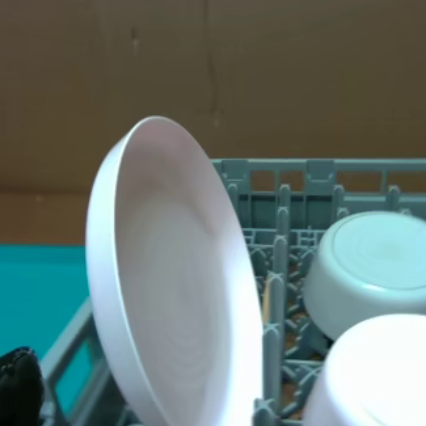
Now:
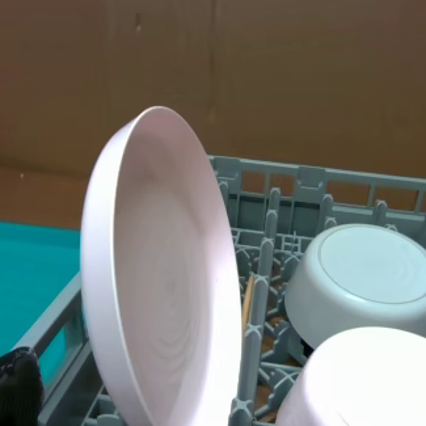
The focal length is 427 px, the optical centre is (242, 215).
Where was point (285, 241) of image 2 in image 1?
[301, 237]
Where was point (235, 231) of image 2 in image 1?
[248, 231]
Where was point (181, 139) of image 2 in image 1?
[181, 146]
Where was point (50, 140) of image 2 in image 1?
[61, 162]
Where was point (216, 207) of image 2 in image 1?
[225, 210]
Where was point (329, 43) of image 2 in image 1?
[325, 34]
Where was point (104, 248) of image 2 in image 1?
[107, 260]
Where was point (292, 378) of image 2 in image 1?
[317, 373]
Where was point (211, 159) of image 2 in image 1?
[217, 162]
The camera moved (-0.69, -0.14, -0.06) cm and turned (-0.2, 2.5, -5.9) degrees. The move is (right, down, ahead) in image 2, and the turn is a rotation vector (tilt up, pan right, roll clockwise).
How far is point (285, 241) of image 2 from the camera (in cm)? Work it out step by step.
Same point in image 1: (301, 237)
Lens distortion: small
Corrected for the turn = (301, 237) rotated by (0.2, -2.5, 5.9) degrees = (280, 240)
Disparity in x = 280 - 285 = -5 px, too small to triangulate
Estimated depth: about 48.8 cm
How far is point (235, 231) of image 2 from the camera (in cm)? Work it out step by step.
Same point in image 1: (248, 231)
Lens distortion: small
Corrected for the turn = (248, 231) rotated by (0.2, -2.5, 5.9) degrees = (228, 229)
Disparity in x = 228 - 235 = -7 px, too small to triangulate
Estimated depth: about 49.7 cm
